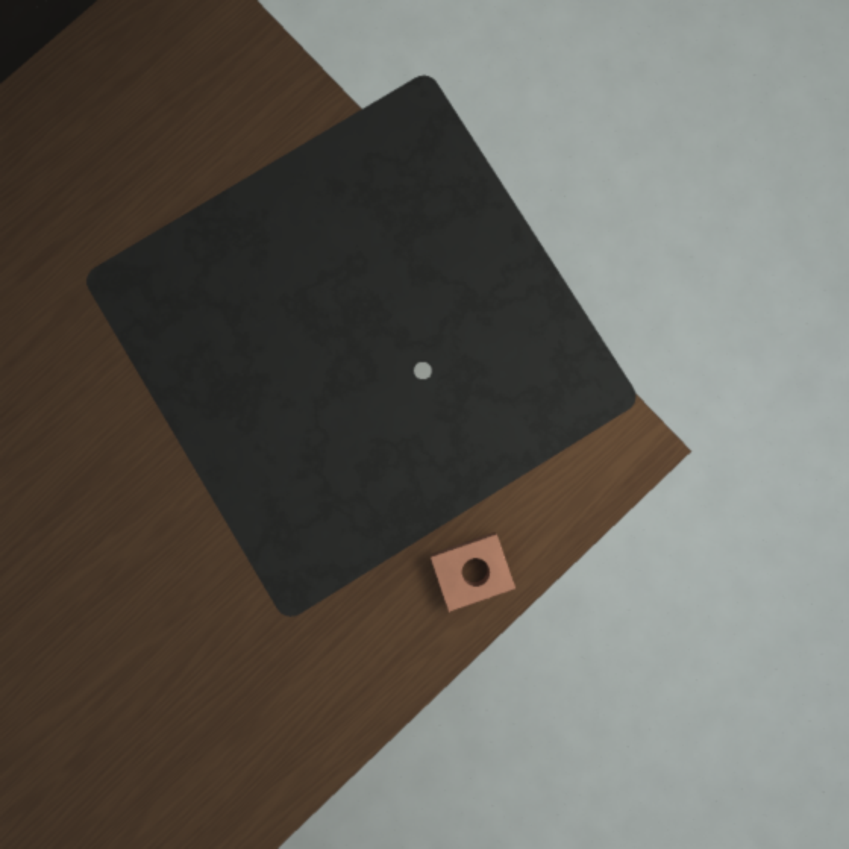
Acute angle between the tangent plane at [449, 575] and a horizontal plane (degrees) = 0
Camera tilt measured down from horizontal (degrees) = 86
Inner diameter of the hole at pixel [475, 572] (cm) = 2.9
